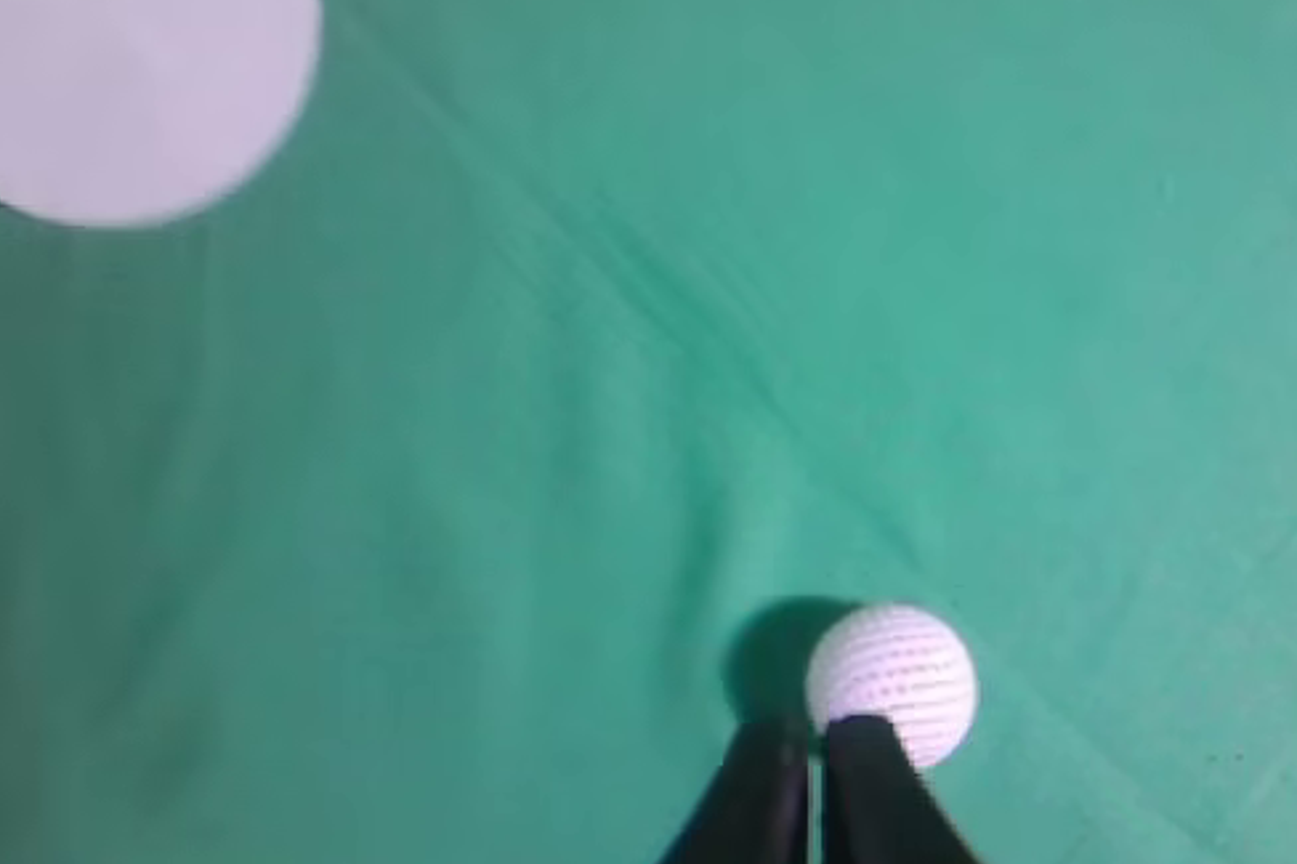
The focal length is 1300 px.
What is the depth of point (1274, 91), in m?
0.359
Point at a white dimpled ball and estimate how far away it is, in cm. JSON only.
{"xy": [894, 660], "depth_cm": 30.4}
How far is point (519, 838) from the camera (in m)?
0.340
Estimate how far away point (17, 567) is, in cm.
35.9
